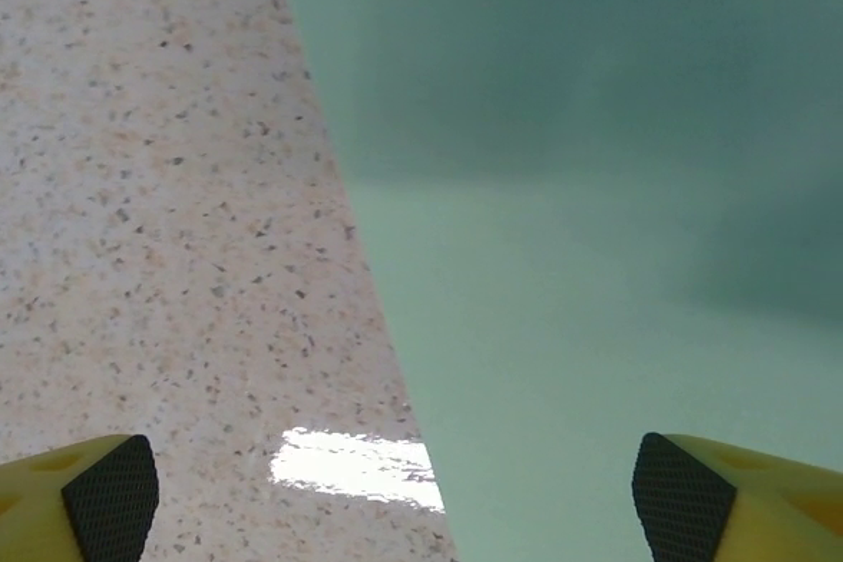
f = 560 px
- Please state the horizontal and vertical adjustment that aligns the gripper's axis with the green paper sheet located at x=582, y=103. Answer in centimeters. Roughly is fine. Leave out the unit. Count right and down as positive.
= +4, -5
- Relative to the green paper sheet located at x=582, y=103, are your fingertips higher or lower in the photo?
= lower
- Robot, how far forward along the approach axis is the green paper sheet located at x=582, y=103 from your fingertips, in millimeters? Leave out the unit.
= 54
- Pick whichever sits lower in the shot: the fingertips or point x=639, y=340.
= the fingertips
